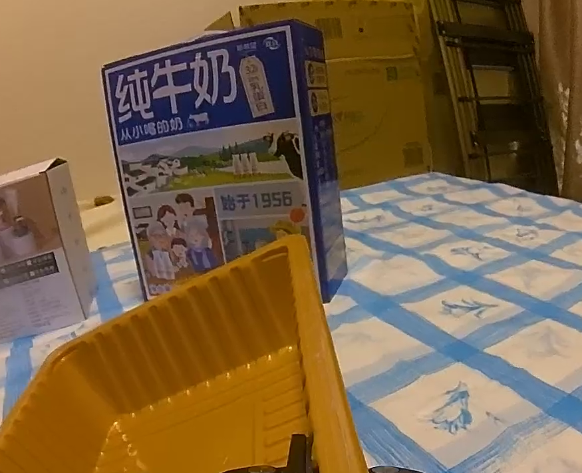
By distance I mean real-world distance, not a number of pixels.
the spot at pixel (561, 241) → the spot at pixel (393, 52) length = 575 mm
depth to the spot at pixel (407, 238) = 661 mm
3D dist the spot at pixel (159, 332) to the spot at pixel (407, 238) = 431 mm
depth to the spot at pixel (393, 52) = 986 mm
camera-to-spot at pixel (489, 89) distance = 1575 mm
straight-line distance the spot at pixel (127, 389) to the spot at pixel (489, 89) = 1611 mm
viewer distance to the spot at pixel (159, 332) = 308 mm
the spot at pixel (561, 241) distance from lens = 586 mm
